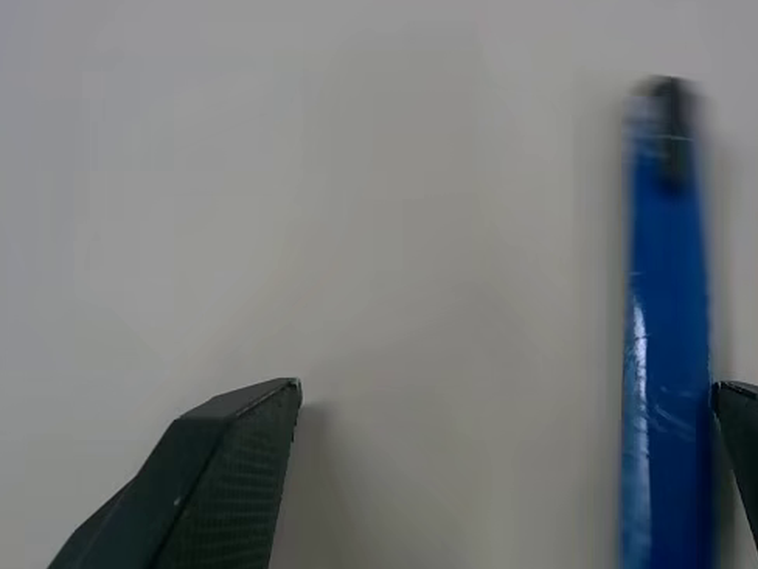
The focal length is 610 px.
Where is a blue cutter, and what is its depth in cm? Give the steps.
Pixel: (665, 394)
Opposite edges: (623, 369), (710, 369)
Span in the image = 710 - 623 = 87 px
True span ≈ 1.4 cm
Distance from the camera = focal length * true span / span in the image = 610 * 1.4 / 87 = 9.8 cm
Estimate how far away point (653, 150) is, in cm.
11.1
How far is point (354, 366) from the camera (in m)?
0.10
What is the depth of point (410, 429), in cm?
10.0
